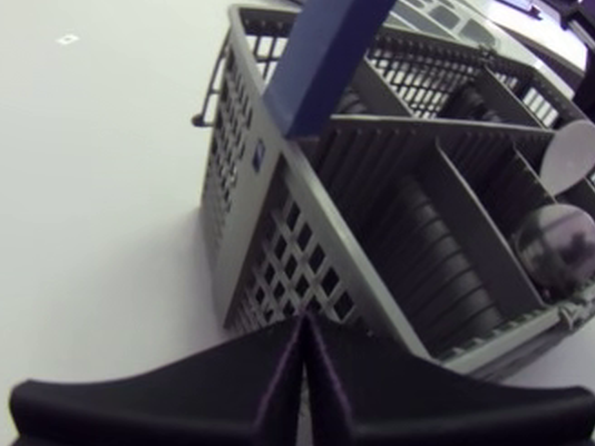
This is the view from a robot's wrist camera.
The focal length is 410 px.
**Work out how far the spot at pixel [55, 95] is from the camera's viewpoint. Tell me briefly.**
Somewhere near 25.2 centimetres.

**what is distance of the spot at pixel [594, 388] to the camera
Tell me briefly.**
Roughly 22.9 centimetres from the viewpoint.

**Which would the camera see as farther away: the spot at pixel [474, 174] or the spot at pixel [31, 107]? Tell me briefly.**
I think the spot at pixel [31, 107].

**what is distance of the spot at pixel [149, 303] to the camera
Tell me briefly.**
I'd estimate 18.5 centimetres.

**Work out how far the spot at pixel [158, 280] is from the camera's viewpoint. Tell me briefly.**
Close to 19.5 centimetres.

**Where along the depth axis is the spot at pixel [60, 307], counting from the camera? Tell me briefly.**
Its depth is about 16.8 centimetres.

